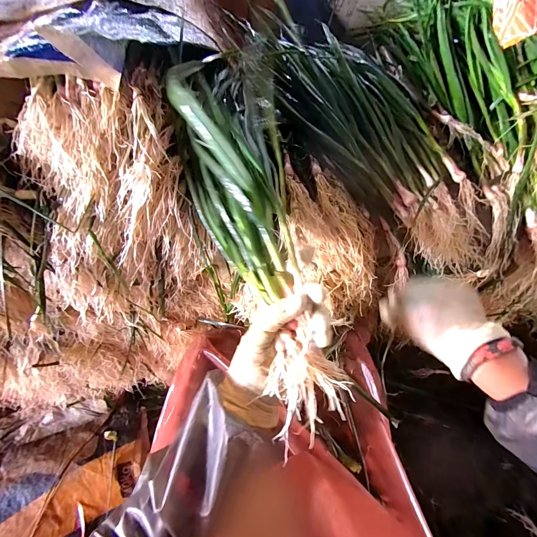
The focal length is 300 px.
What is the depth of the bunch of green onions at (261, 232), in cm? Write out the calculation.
Edge pixels: (193, 60), (311, 445)
Physical size ≈ 42.0 cm
Size in the image = √((311 - 193)² + (445 - 60)²) = 403 px
Depth = focal length · physical size / size in the image = 300 · 42.0 / 403 = 31.3 cm
